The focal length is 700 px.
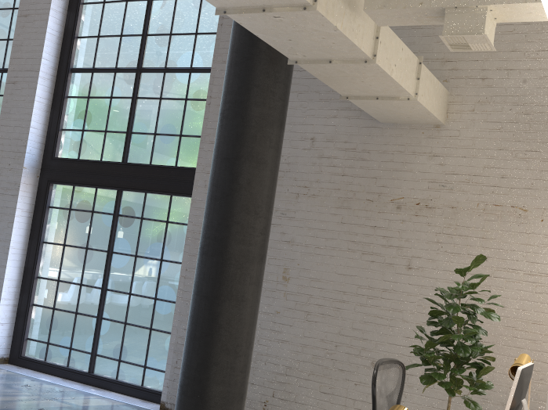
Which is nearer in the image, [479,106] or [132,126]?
[479,106]

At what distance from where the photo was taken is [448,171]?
5.87 metres

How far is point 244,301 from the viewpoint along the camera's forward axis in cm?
520

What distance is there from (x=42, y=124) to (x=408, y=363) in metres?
5.33

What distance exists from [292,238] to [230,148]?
154 cm

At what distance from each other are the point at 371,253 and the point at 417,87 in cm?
163

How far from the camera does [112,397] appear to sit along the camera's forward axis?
24.3ft

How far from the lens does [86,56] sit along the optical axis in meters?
8.59

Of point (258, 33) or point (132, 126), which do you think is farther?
point (132, 126)

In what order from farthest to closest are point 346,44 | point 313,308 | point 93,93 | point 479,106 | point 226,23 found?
point 93,93 > point 226,23 > point 313,308 > point 479,106 > point 346,44

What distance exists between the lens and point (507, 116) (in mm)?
5694

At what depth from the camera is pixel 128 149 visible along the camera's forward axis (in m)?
8.05

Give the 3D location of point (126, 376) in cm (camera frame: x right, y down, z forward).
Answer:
(-160, 187, 764)

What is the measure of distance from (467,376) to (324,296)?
292 centimetres

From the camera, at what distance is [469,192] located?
5757 mm

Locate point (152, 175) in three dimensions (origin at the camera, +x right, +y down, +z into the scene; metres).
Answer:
(-1.34, -0.32, 7.76)

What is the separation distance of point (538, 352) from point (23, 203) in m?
6.03

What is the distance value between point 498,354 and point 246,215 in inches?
90.8

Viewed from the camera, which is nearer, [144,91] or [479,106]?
[479,106]

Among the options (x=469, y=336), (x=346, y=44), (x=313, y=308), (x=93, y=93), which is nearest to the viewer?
(x=469, y=336)

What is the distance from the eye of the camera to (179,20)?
26.1 feet

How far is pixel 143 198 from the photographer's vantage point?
7.86 m

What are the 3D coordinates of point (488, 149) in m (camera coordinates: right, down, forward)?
(1.80, -0.46, 5.73)
